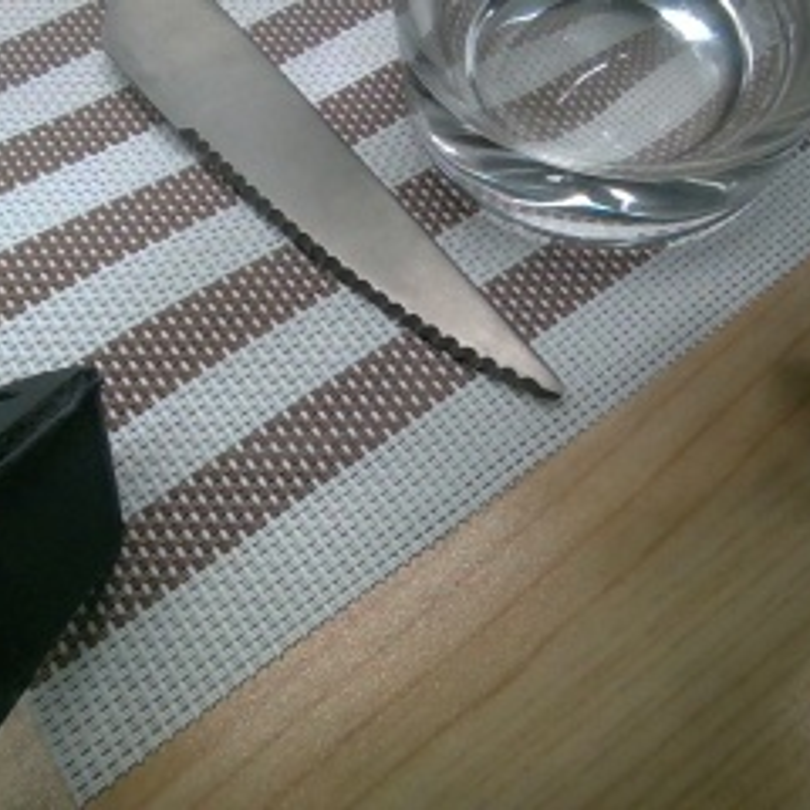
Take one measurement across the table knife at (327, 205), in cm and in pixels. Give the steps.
Physical span ≈ 1.7 cm
Endpoints: (291, 239), (368, 168)
Span in the image = √((368 − 291)² + (239 − 168)²) = 105 px
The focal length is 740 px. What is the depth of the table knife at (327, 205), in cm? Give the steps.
Depth = focal length × physical span ÷ span in the image = 740 × 1.7 ÷ 105 = 12.0 cm
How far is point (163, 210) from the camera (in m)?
0.114
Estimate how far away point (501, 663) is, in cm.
8.9
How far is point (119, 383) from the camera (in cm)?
10.3
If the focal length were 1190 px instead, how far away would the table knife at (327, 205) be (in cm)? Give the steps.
Depth = focal length × physical span ÷ span in the image = 1190 × 1.7 ÷ 105 = 19.3 cm
